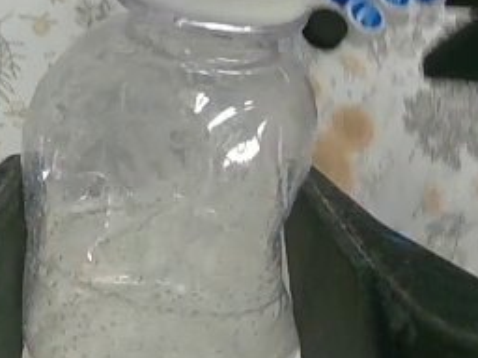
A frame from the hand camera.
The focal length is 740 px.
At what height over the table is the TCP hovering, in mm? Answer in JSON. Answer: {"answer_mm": 232}
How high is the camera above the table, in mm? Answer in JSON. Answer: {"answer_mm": 363}
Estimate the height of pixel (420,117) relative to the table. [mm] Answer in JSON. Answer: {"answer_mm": 0}
